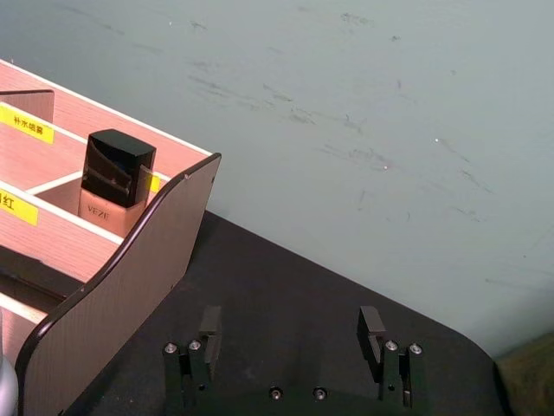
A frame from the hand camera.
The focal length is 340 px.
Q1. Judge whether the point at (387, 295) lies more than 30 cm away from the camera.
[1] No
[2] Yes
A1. 2

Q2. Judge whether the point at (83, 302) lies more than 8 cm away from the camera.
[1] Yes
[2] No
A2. 1

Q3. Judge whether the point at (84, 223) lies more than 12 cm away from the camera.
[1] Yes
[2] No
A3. 1

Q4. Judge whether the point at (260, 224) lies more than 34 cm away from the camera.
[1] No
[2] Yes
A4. 2

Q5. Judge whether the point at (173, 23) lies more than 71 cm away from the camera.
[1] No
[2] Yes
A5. 1

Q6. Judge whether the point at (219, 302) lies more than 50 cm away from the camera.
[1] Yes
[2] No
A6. 2

